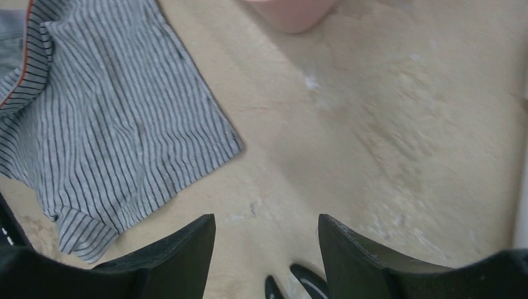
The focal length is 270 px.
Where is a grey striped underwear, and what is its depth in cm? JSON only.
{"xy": [117, 132], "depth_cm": 25.6}
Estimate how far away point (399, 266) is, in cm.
7.1
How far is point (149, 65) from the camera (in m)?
0.24
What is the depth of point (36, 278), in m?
0.04
